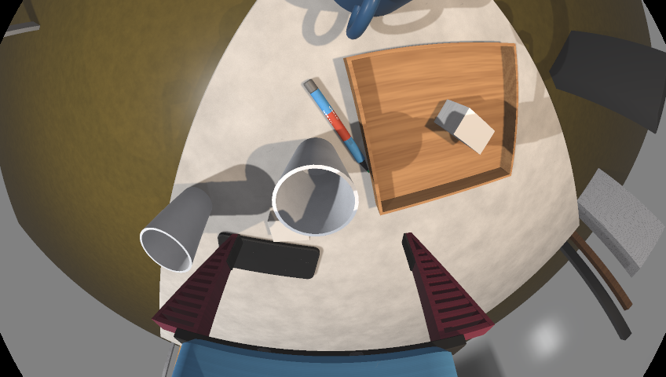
the phone at x=275, y=257/the block at x=282, y=231 closer to camera = block
distance the pen at x=335, y=122 to the phone at x=275, y=257 (inches) = 8.7
distance to the spot at x=319, y=287 minus distance to the tray at x=412, y=111 (inches) = 6.2
estimated depth of the cup at x=315, y=191 (inches) = 9.5
the pen at x=335, y=122 z-depth (inches) = 8.9
depth to the spot at x=495, y=21 (inches) = 6.7
front-most of the spot at x=126, y=195, the spot at x=510, y=113 = spot at x=510, y=113
